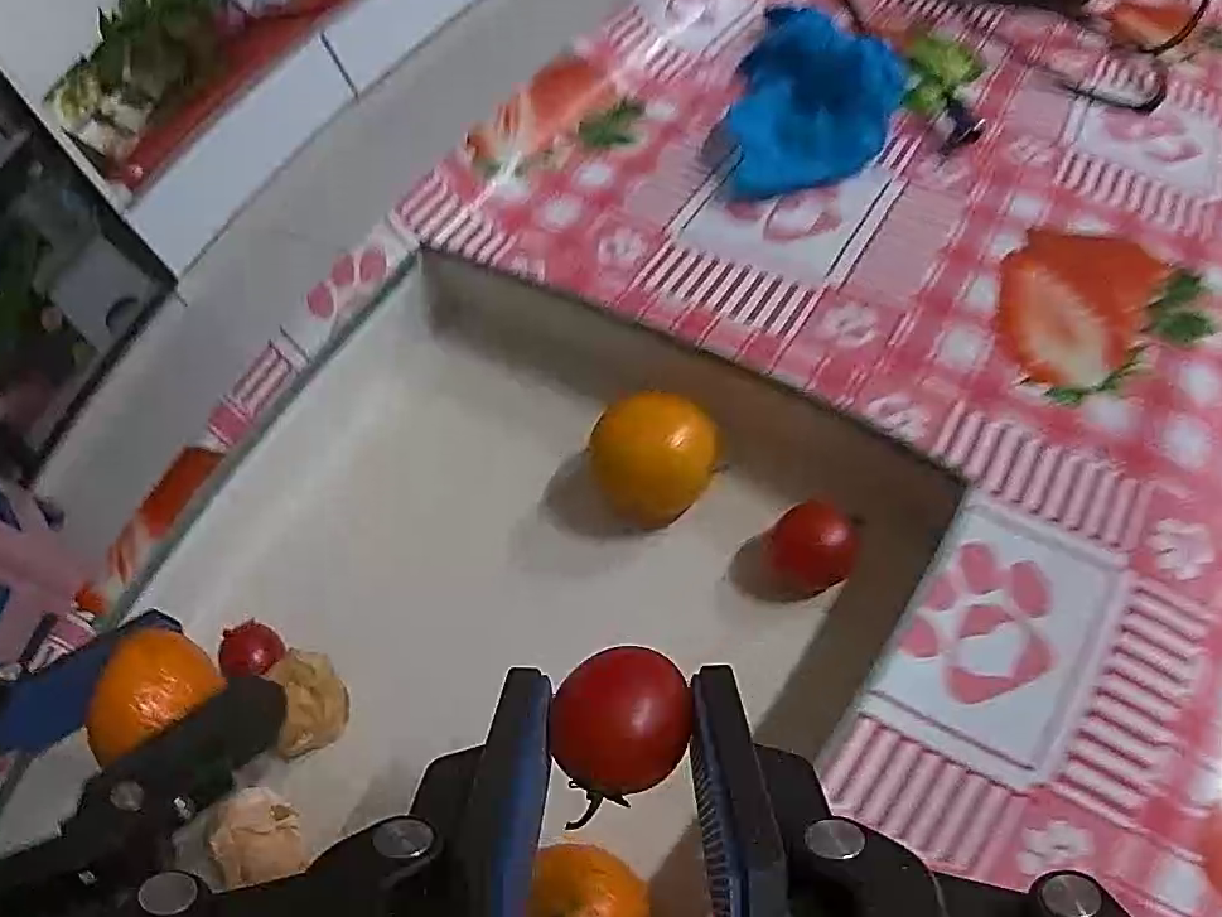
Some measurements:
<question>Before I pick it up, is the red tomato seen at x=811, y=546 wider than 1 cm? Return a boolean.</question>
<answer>true</answer>
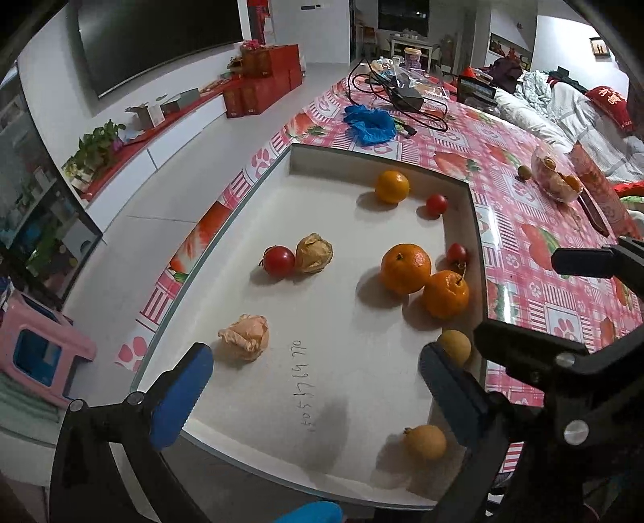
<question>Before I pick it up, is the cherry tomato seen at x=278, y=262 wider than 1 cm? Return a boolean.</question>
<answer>true</answer>
